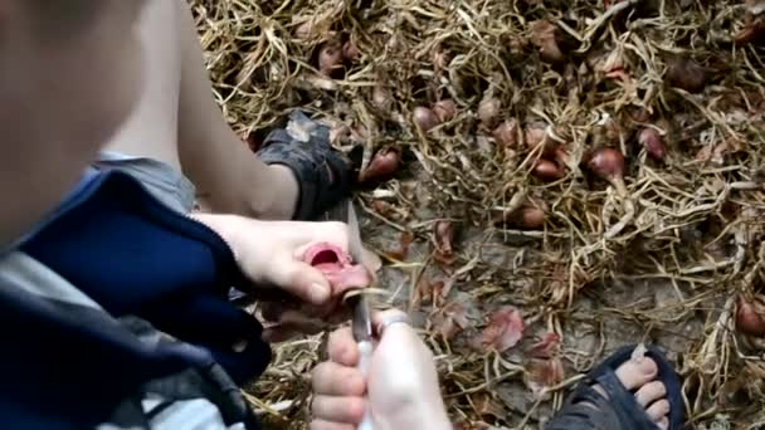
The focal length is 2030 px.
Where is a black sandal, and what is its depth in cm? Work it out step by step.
Position in the image: (310, 164)
Edges: (287, 123), (334, 205)
Size in the image = √((334 - 287)² + (205 - 123)²) = 95 px
Real size ≈ 10.2 cm
Distance from the camera = focal length · real size / size in the image = 2030 · 10.2 / 95 = 218.0 cm
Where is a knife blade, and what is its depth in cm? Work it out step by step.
Position in the image: (357, 258)
Edges: (350, 200), (362, 340)
Size in the image = √((362 - 350)² + (340 - 200)²) = 141 px
Real size ≈ 11.5 cm
Distance from the camera = focal length · real size / size in the image = 2030 · 11.5 / 141 = 165.6 cm
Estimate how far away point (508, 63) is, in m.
2.264
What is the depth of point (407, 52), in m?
2.286
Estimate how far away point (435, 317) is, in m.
2.148
